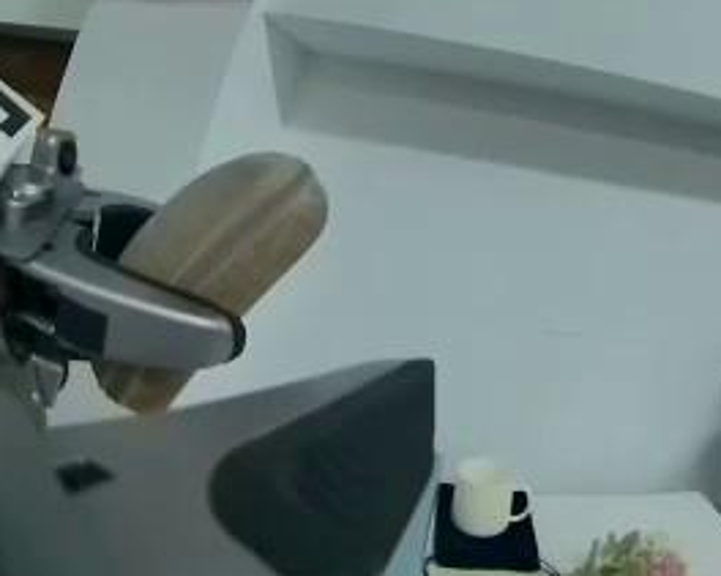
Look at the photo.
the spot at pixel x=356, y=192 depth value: 0.768 meters
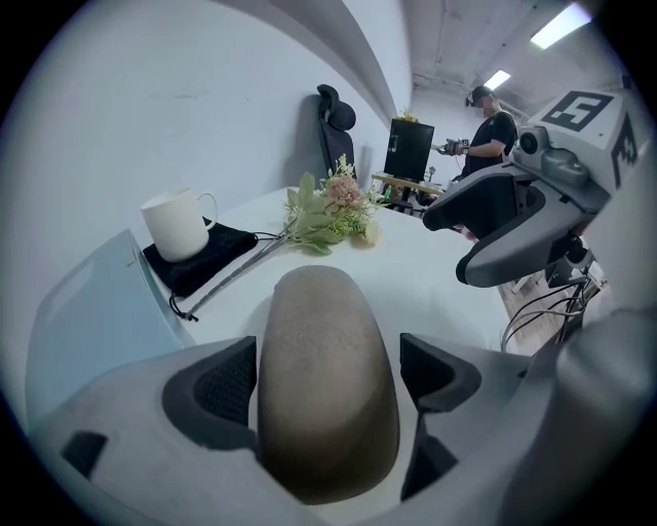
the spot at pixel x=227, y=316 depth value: 0.133 meters
